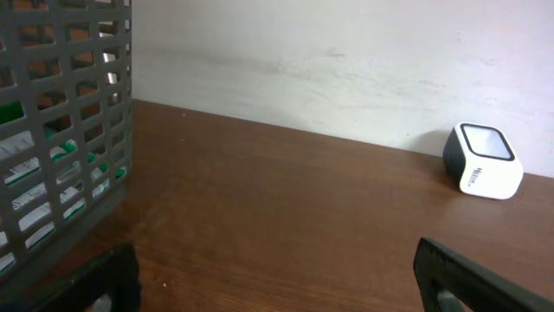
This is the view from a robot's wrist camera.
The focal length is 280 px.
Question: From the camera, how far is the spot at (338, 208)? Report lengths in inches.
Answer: ~15.8 inches

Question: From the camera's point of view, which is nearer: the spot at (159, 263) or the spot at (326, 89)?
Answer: the spot at (159, 263)

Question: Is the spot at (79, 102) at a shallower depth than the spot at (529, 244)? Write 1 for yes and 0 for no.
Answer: 1

